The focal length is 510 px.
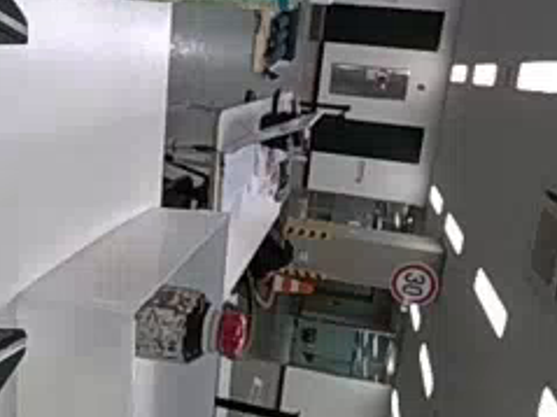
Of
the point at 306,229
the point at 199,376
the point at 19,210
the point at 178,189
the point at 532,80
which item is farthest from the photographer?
the point at 306,229

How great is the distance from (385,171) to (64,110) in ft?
34.572

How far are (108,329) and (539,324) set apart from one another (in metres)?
4.714

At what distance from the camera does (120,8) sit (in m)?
0.426

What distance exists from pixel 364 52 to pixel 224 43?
6810 mm

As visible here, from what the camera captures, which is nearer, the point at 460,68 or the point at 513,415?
the point at 513,415

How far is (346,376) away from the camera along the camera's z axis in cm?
1186.5

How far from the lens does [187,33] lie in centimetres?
293.2

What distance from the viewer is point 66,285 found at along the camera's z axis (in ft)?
1.182

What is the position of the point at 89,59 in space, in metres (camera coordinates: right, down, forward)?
(-0.152, -0.120, 0.392)

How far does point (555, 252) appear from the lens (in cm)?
412.2

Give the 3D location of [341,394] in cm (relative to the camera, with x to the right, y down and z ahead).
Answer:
(141.0, 424.1, 1173.3)

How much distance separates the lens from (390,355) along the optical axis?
1188.8 centimetres

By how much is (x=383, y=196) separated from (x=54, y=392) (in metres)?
10.701

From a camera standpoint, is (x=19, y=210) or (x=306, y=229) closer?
(x=19, y=210)

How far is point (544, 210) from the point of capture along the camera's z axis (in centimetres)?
440.7

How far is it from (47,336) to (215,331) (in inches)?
5.49

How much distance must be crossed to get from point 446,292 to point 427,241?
3.679 feet

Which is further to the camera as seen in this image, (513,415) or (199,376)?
(513,415)

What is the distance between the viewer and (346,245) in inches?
341.77

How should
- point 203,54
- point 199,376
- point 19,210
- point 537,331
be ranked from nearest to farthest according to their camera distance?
1. point 19,210
2. point 199,376
3. point 203,54
4. point 537,331

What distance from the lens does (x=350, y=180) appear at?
10816 mm

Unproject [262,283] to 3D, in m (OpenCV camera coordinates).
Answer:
(-0.081, 0.349, 2.392)
